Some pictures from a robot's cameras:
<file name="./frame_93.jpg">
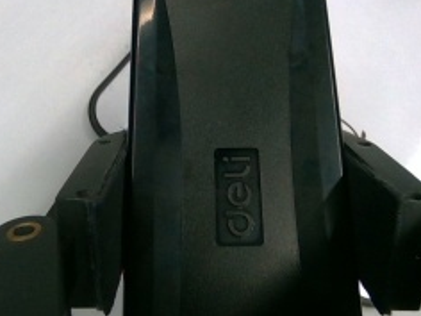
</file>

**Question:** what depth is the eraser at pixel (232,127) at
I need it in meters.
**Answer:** 0.078 m.

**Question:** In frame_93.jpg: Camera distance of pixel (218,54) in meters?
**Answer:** 0.081 m.

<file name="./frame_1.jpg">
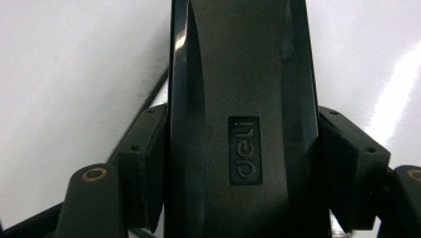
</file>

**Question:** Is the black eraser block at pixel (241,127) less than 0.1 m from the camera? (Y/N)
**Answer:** Y.

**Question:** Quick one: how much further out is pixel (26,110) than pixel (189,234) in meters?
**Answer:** 0.060 m.

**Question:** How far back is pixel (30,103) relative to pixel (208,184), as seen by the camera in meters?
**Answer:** 0.059 m.

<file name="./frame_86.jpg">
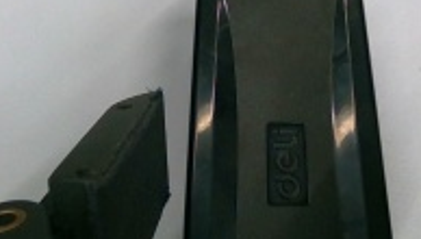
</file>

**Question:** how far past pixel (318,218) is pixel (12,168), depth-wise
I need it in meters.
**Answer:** 0.055 m.

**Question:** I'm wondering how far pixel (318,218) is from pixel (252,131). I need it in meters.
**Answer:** 0.024 m.

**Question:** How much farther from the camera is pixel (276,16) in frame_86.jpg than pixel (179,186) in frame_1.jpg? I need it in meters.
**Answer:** 0.051 m.

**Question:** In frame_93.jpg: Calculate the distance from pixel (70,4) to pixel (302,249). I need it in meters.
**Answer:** 0.195 m.

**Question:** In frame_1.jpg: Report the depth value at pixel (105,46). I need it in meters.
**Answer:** 0.135 m.

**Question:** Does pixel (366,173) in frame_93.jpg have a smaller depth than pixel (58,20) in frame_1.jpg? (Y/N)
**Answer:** Y.

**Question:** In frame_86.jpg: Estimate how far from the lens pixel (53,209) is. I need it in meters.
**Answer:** 0.071 m.

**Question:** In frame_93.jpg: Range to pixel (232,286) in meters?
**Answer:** 0.071 m.

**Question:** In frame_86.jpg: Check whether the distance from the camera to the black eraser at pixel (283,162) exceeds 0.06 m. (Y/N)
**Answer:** Y.

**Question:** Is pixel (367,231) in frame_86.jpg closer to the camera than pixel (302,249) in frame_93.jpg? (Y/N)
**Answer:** N.

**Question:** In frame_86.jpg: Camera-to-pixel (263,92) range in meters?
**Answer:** 0.112 m.

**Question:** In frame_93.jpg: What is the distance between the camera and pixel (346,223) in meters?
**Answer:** 0.076 m.

